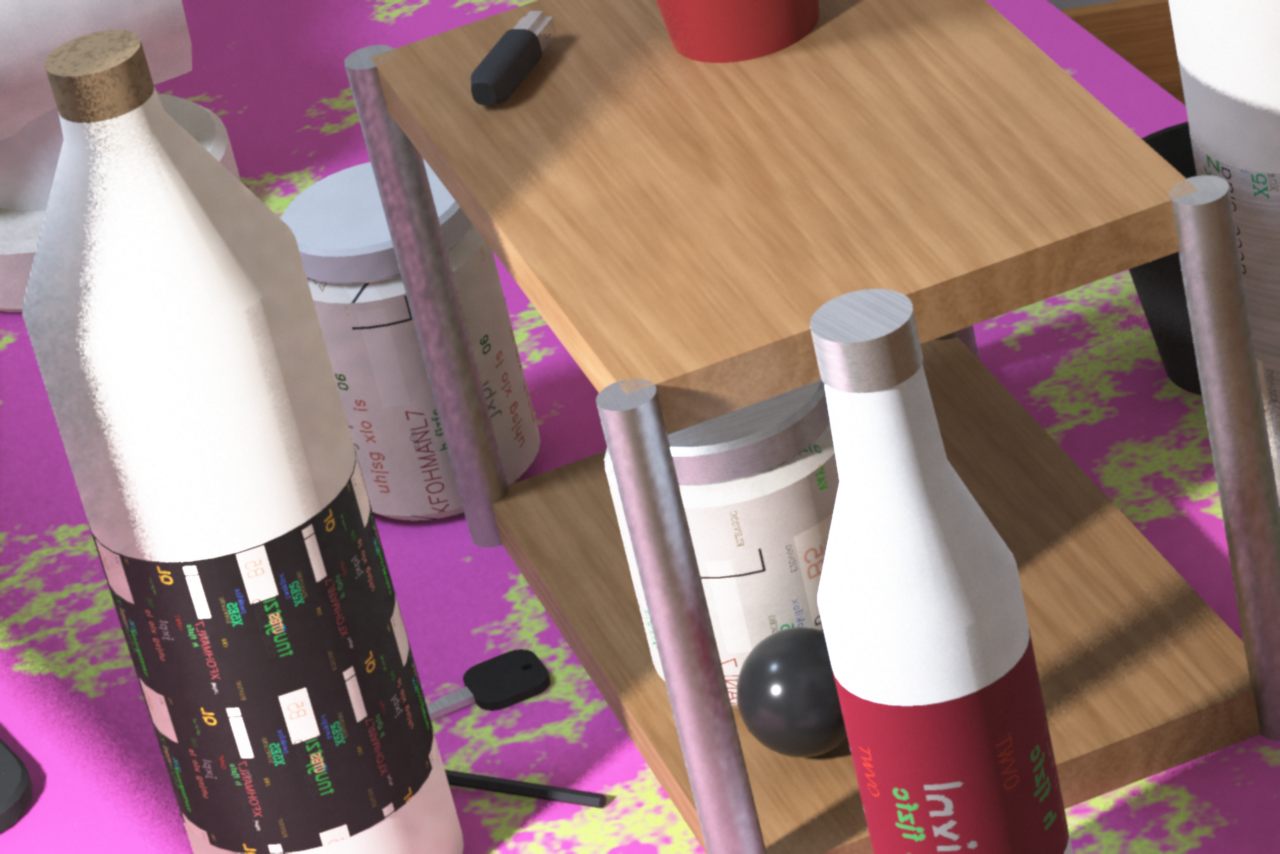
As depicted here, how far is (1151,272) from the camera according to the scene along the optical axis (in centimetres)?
162.6

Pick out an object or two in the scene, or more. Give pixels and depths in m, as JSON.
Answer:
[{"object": "plug", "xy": [512, 59], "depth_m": 1.520}, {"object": "ball", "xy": [791, 694], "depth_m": 1.450}]

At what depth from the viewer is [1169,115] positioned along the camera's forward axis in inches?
72.75

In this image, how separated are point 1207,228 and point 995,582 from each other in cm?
13.7

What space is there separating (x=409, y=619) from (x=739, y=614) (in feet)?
0.64

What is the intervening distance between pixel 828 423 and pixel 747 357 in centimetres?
13.8

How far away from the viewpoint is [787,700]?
1451 mm

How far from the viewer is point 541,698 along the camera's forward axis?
5.159ft

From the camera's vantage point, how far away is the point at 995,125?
56.37 inches

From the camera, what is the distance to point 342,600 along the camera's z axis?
142.0 centimetres

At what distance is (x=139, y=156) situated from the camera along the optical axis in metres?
1.35

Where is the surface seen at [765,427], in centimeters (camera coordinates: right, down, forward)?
(4.1, 0.0, 145.6)

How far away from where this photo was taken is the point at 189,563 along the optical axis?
139.6cm

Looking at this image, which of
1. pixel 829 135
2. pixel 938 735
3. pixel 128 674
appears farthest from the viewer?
pixel 128 674

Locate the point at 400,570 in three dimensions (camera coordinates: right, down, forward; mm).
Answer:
(-89, 53, 1666)

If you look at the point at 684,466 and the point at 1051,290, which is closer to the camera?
the point at 1051,290

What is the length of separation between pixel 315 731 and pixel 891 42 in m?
0.30

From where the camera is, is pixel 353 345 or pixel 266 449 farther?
pixel 353 345
